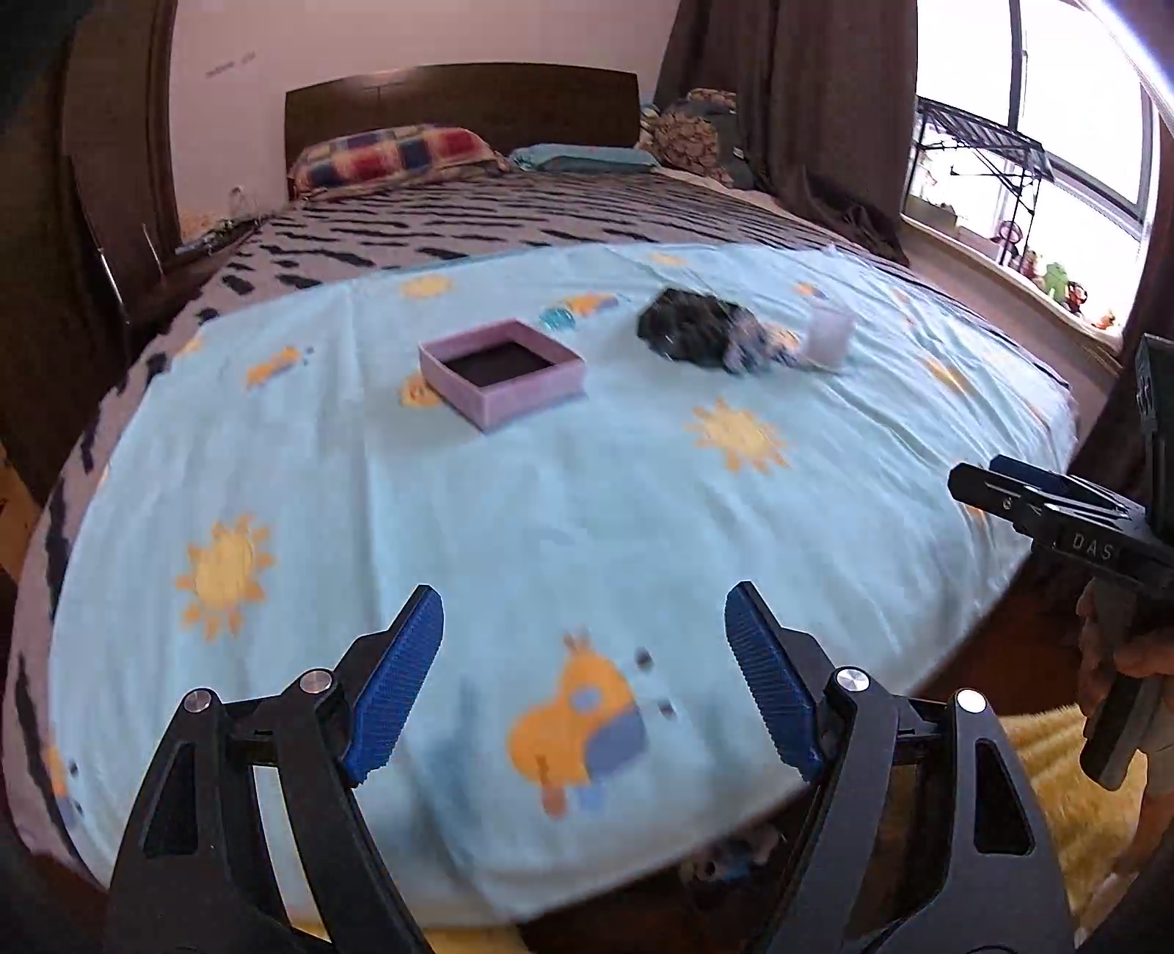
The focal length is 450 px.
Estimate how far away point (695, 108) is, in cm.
136.0
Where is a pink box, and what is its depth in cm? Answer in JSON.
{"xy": [495, 372], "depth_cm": 27.6}
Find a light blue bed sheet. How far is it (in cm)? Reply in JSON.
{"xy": [283, 488], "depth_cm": 20.2}
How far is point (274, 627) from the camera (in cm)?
14.6
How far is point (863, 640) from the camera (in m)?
0.16
